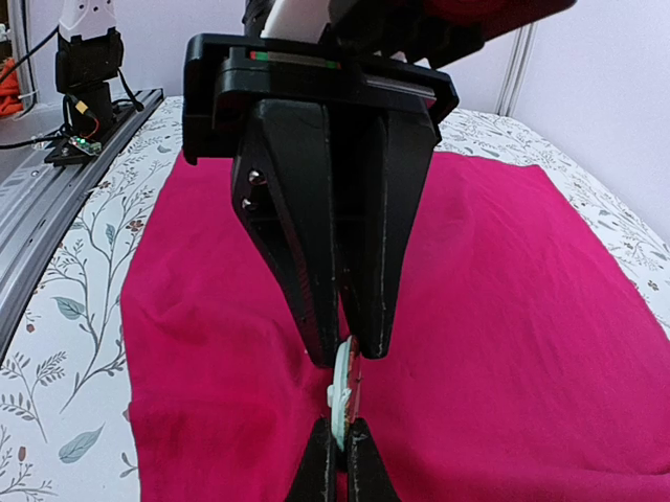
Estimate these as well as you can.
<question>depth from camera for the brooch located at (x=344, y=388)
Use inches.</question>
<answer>3.6 inches</answer>
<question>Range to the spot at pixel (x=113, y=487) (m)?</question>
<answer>0.115 meters</answer>
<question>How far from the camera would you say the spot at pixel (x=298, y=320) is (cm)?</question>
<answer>11.5 centimeters</answer>
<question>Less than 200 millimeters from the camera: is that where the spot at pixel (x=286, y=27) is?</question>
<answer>yes</answer>
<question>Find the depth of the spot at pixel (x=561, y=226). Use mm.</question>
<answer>335 millimeters</answer>
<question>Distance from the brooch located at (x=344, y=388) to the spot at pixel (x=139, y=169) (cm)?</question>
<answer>34.1 centimeters</answer>
